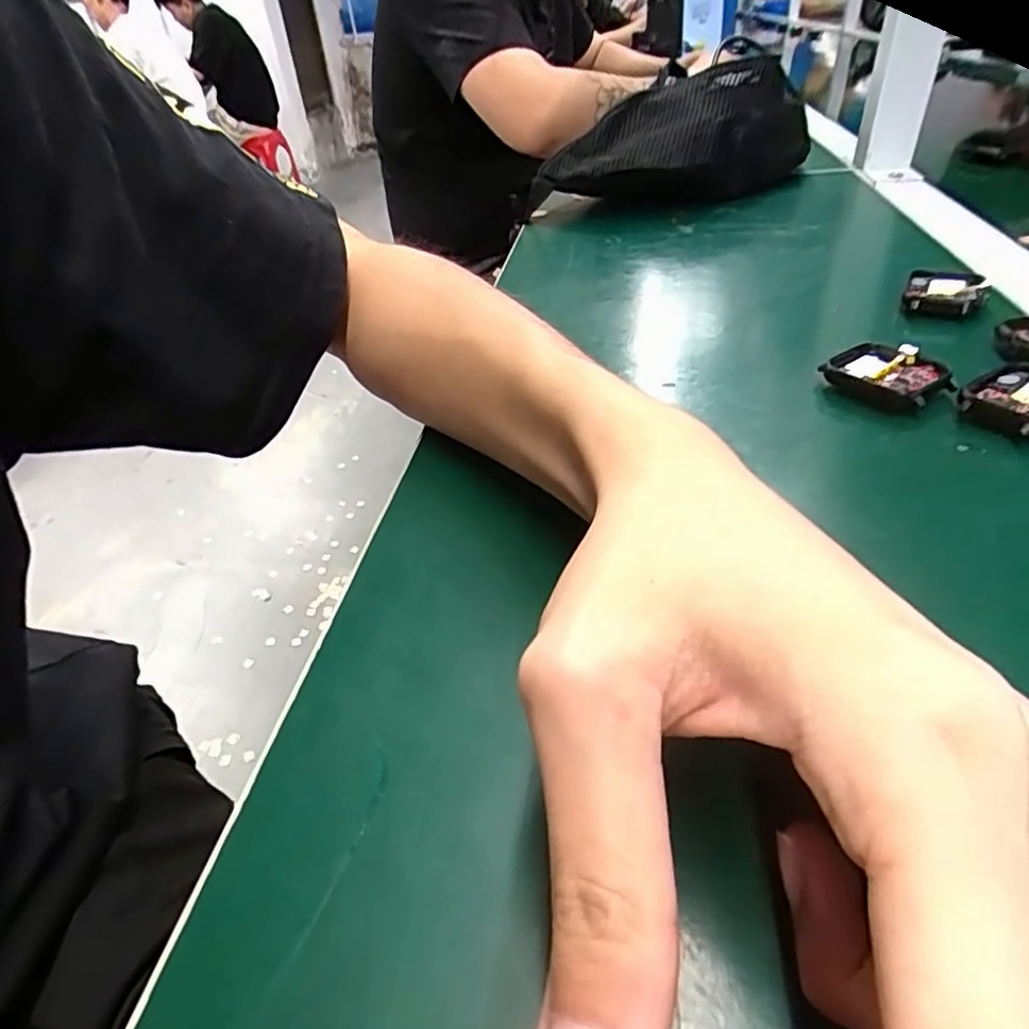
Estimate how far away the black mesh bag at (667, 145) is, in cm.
56.1
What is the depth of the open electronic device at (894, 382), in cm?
27.7
